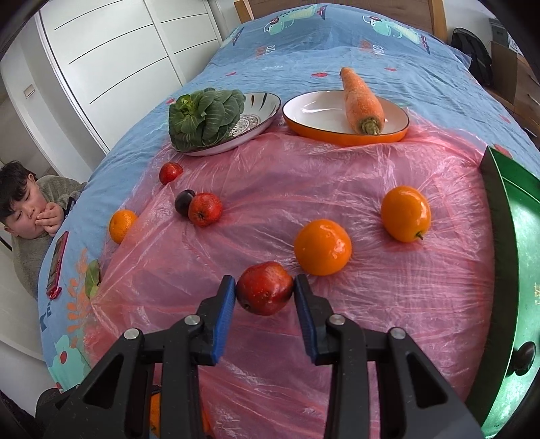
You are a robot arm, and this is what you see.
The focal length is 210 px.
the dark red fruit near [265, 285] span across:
3.3 cm
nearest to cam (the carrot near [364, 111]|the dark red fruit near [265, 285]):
The dark red fruit
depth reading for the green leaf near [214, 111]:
22.6 cm
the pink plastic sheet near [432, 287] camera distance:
10.2 cm
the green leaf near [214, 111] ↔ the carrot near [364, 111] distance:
17.9 cm
